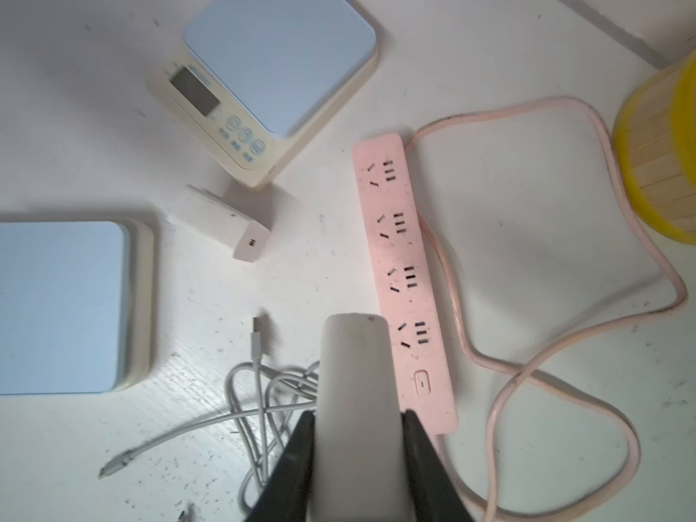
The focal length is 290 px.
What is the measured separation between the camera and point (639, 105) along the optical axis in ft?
0.831

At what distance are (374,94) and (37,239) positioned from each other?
11.80 inches

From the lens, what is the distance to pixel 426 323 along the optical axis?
22.7 cm

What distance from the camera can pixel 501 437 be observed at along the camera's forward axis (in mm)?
252

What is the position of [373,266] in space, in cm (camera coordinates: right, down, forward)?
(2.1, 0.3, 23.7)

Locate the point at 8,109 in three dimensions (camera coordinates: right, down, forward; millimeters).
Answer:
(-310, -129, 275)

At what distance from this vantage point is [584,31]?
278 mm

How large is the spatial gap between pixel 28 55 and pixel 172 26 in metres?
0.133

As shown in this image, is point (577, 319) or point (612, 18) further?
point (612, 18)

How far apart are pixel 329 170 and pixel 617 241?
273 millimetres

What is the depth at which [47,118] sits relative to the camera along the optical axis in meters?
0.274

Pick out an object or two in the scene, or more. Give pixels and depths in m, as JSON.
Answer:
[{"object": "pink power strip", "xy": [406, 271], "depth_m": 0.231}]

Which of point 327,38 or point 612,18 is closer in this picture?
point 327,38

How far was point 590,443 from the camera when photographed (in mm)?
253

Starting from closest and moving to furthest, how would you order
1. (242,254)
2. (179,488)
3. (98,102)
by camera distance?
1. (242,254)
2. (179,488)
3. (98,102)

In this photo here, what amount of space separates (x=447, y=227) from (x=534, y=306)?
0.103m

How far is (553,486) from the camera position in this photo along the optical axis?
251mm

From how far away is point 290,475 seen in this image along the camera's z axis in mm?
69
